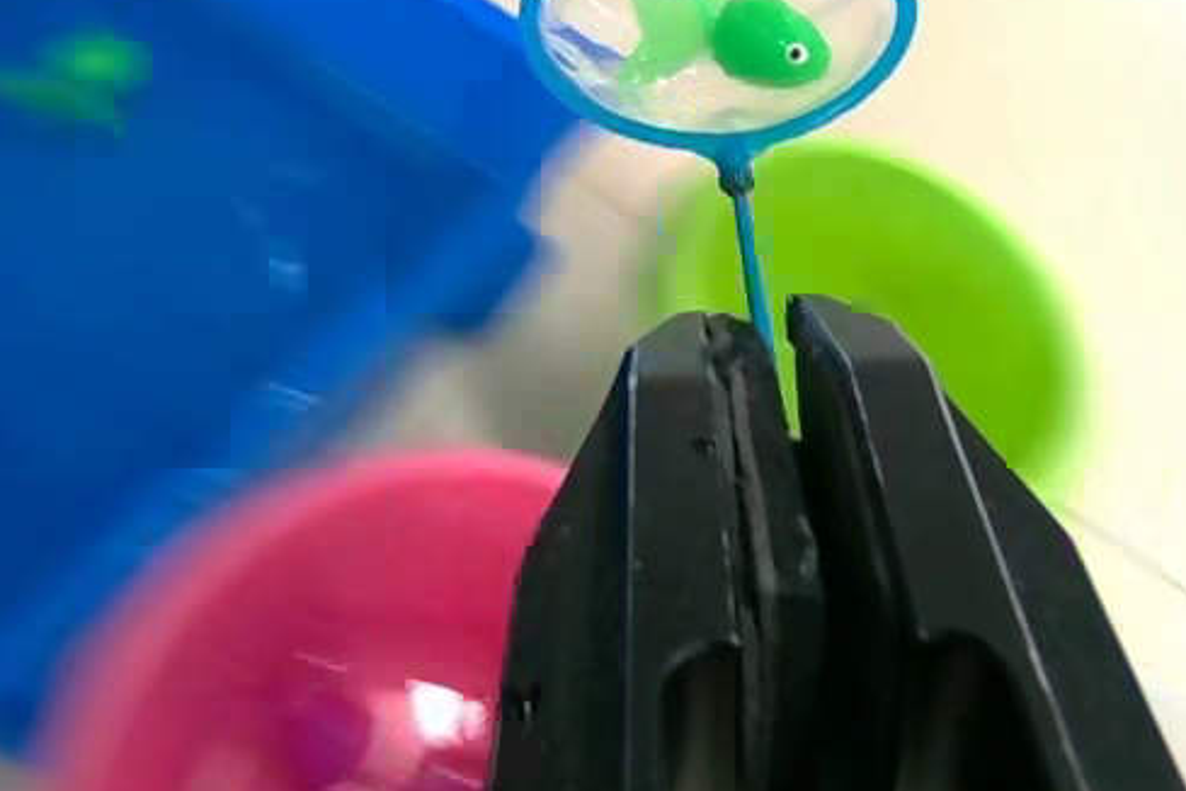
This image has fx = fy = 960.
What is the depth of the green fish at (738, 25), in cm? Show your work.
Physical size: about 3.3 cm
Edges: (639, 24), (817, 27)
Size in the image = sqrt((817 - 639)^2 + (27 - 24)^2) = 178 px
Distance from the camera = focal length * physical size / size in the image = 960 * 3.3 / 178 = 17.8 cm
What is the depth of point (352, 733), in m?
0.191
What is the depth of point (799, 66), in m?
0.178
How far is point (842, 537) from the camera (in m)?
0.064
